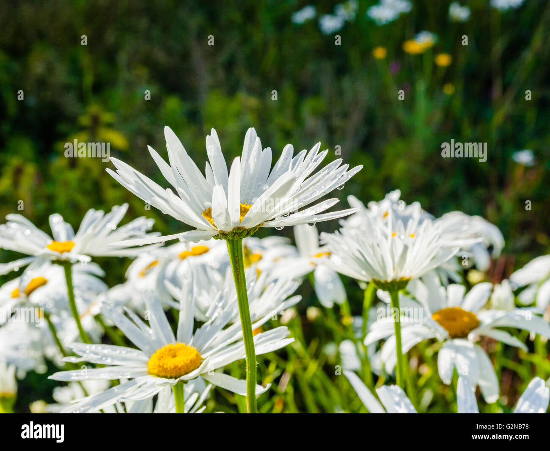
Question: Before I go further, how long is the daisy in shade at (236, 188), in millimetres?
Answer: 71 millimetres.

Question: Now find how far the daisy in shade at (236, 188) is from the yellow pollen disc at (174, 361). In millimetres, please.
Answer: 64 millimetres.

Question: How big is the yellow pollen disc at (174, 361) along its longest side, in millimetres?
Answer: 18 millimetres.

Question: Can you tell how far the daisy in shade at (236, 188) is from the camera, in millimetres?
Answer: 235 millimetres.

